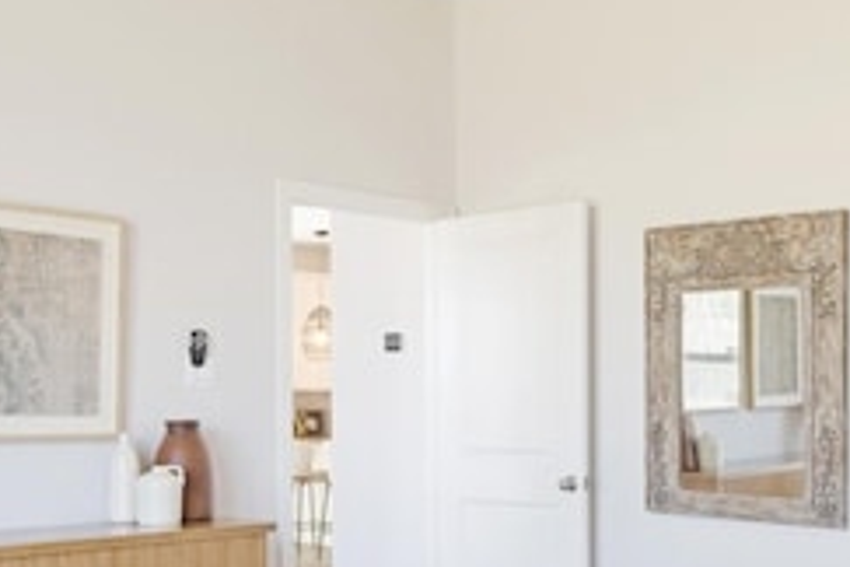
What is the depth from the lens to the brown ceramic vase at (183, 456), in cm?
429.7
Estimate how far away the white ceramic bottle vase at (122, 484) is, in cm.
417.6
